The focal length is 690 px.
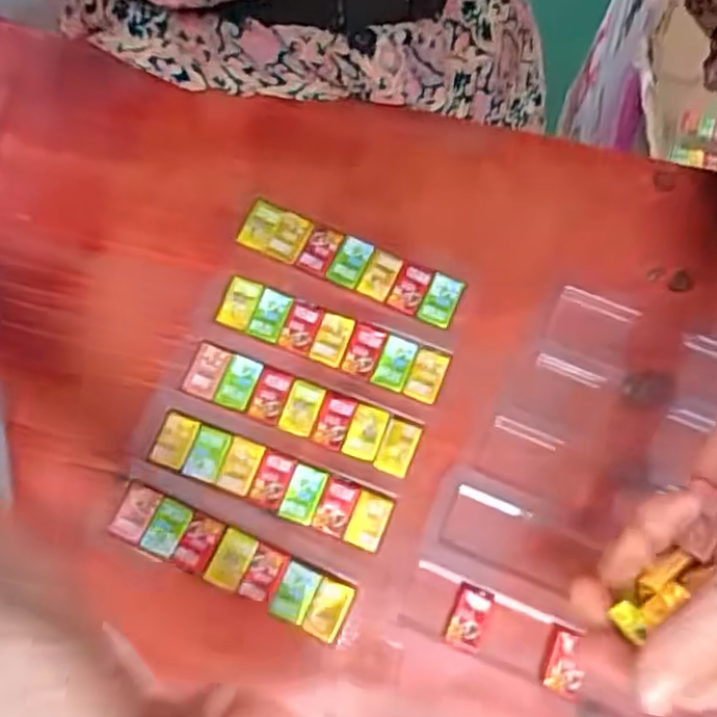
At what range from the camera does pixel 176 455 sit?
33.8cm

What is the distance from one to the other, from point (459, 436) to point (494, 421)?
0.061ft

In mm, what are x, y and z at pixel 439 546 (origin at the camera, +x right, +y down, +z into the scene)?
(38, 89, 327)

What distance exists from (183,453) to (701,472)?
22.7cm

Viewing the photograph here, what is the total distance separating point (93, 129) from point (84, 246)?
72 millimetres

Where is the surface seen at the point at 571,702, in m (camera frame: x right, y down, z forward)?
(0.097, 0.157, 0.316)

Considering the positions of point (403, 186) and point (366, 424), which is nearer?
point (366, 424)

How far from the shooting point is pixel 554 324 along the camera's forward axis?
353mm

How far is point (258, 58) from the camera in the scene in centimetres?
36.0

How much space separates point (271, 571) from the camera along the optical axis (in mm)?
324

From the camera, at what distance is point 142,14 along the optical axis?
36.7cm

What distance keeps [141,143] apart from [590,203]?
0.251 metres

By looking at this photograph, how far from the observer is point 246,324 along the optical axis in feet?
1.153

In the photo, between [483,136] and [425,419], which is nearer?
[425,419]

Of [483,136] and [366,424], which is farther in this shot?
[483,136]

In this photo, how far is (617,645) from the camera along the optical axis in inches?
9.15

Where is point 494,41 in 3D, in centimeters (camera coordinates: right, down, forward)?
(7.9, -18.4, 40.1)

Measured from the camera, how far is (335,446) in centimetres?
33.7

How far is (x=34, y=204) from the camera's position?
38.2cm

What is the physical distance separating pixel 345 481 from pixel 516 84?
0.277 m

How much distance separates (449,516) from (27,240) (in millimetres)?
267
